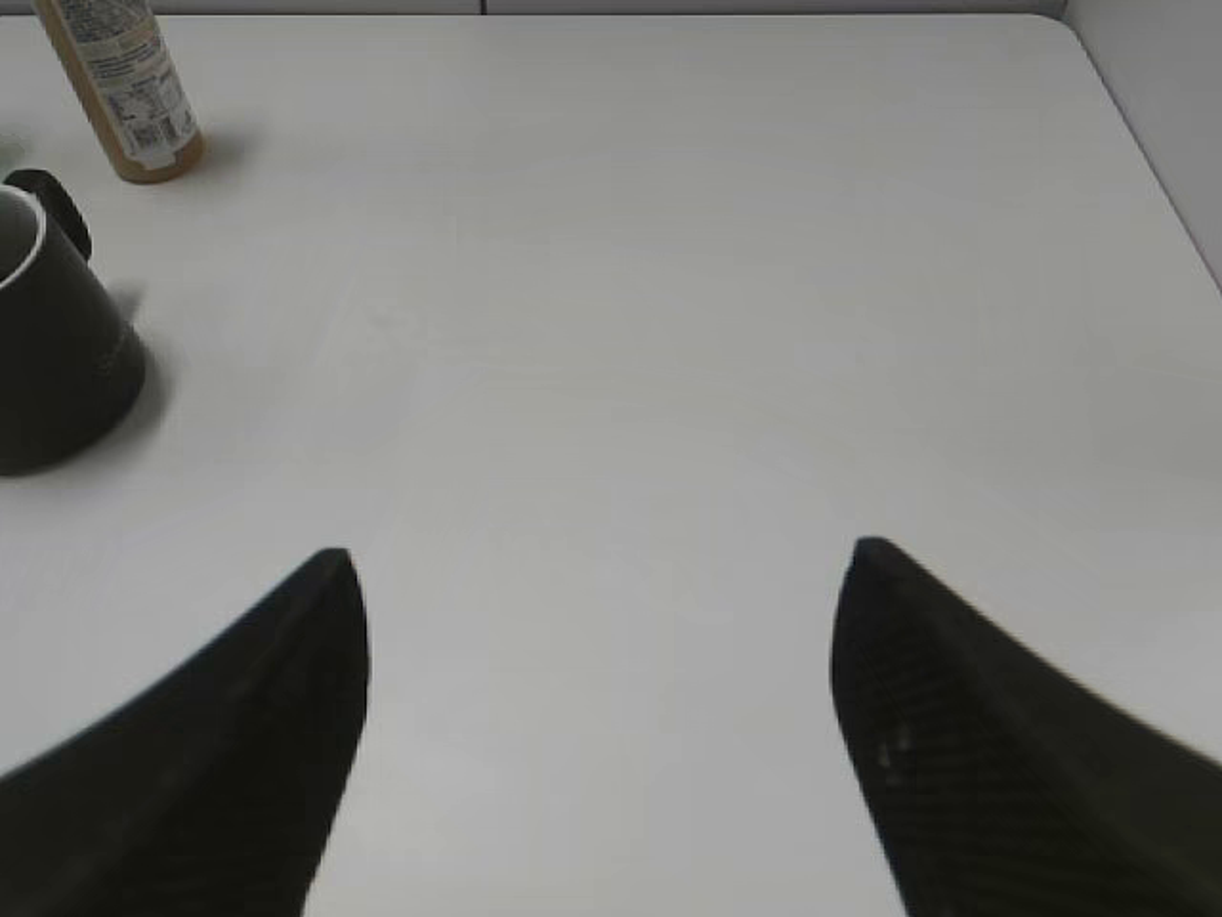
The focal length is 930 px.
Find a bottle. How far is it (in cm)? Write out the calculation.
Location: (107, 42)
Edges: (81, 100), (169, 57)
Apparent size = sqrt((169 - 81)^2 + (100 - 57)^2) = 98 px
Actual size: about 5.0 cm
Distance = focal length * actual size / apparent size = 930 * 5.0 / 98 = 47.4 cm
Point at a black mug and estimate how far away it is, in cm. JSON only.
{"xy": [69, 352], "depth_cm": 37.3}
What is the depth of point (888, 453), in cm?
39.8
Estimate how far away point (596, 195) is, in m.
0.508
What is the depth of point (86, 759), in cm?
7.4
